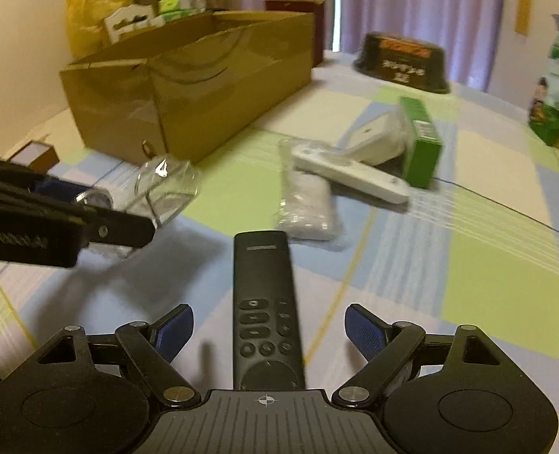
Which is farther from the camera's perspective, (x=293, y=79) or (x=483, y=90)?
(x=483, y=90)

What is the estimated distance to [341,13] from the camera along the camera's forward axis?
1.229 metres

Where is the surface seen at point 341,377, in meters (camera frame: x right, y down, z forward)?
(0.038, 0.089, 0.158)

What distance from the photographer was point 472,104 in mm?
471

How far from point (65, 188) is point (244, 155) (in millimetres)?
203

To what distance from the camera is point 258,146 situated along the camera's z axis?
336 mm

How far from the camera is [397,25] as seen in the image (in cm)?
115.9

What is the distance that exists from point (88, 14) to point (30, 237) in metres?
1.610

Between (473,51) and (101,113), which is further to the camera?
(473,51)

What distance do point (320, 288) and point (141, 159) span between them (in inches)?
9.29

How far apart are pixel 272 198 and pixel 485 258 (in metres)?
0.204

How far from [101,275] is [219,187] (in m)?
0.138

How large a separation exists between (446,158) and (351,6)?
1360mm

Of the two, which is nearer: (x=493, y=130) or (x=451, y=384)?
(x=451, y=384)

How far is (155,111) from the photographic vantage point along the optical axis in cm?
23.3

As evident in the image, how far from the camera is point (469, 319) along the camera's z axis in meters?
0.179

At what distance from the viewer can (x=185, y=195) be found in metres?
0.181

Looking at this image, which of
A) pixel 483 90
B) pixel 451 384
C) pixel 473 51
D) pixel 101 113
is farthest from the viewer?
pixel 483 90

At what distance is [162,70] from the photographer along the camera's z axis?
0.709 ft

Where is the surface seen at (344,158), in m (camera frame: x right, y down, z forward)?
(0.062, -0.066, 0.275)

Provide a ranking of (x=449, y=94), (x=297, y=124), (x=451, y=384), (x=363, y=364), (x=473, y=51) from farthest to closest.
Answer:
(x=473, y=51)
(x=449, y=94)
(x=297, y=124)
(x=363, y=364)
(x=451, y=384)

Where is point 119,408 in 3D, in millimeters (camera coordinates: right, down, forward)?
(-32, 37, 46)

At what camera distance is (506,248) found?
0.736 ft
